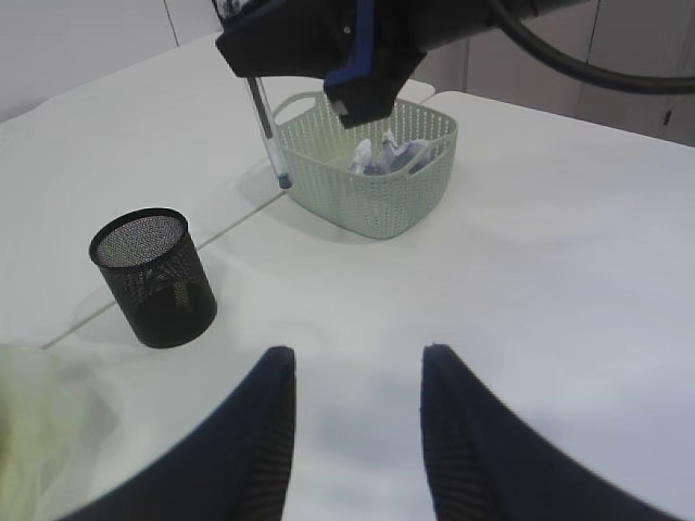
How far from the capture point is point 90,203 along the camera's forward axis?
0.710 metres

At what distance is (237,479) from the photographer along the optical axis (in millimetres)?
70

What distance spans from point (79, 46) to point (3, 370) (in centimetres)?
77.9

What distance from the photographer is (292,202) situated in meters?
0.662

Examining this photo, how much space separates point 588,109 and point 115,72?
1555mm

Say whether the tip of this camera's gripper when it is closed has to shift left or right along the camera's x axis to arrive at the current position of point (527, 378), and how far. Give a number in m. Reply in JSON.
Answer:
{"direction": "right", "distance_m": 0.142}

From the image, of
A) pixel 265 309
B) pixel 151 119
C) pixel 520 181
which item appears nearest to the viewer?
pixel 265 309

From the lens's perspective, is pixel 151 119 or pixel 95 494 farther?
pixel 151 119

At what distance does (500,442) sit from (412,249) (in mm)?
495

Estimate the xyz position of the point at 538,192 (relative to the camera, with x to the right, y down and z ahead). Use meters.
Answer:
(0.221, -0.058, 0.624)

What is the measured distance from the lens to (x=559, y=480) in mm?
70

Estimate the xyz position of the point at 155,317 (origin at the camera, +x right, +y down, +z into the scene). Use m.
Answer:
(-0.170, 0.066, 0.474)

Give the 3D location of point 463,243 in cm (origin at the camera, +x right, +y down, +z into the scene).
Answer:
(12.3, 0.1, 57.0)

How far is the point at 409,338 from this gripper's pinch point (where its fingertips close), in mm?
366

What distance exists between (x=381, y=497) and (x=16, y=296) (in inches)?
17.71

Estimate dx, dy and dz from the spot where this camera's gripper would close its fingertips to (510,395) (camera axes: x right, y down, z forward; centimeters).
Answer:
(12.6, 8.9, 30.2)

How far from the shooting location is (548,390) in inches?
16.62

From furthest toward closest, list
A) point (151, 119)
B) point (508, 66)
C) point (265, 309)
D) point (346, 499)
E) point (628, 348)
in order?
point (508, 66), point (151, 119), point (265, 309), point (628, 348), point (346, 499)

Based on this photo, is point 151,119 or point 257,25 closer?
point 257,25

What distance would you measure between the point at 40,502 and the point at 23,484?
0.071 feet

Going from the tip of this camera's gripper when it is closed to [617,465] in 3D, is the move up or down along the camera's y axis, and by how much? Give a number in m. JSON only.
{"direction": "down", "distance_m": 0.122}

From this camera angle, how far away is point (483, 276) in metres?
0.528

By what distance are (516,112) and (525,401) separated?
1.609 feet

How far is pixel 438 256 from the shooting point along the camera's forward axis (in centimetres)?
55.8

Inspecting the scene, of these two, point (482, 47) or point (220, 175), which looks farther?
point (482, 47)

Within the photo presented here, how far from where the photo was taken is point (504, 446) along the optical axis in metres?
0.078

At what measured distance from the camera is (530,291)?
19.91 inches
